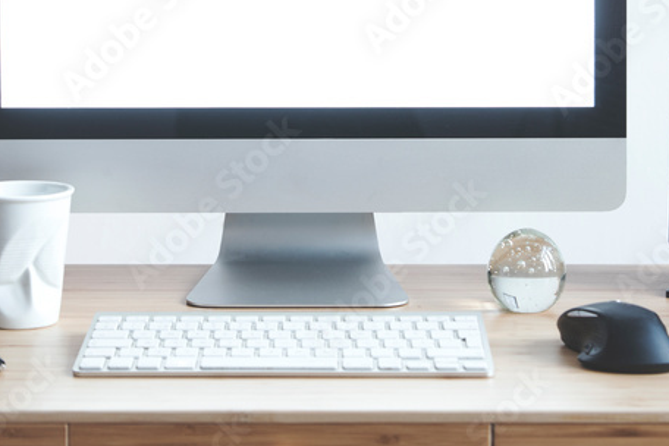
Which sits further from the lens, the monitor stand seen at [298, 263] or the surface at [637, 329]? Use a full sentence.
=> From the camera's viewpoint, the farther of the surface at [637, 329] and the monitor stand seen at [298, 263] is the monitor stand seen at [298, 263].
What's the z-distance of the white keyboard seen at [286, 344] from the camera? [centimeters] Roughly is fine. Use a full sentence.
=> The white keyboard seen at [286, 344] has a depth from the camera of 106 cm.
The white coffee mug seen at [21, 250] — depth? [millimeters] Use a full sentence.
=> The white coffee mug seen at [21, 250] lies at roughly 1125 mm from the camera.
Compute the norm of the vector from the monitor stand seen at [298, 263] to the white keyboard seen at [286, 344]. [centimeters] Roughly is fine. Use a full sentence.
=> A straight line from the monitor stand seen at [298, 263] to the white keyboard seen at [286, 344] would be 19 cm long.
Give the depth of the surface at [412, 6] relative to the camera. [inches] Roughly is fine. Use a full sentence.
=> Measured from the camera, the surface at [412, 6] is 47 in away.
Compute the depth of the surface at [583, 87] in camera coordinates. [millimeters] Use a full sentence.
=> Seen from the camera, the surface at [583, 87] lies at a depth of 1203 mm.
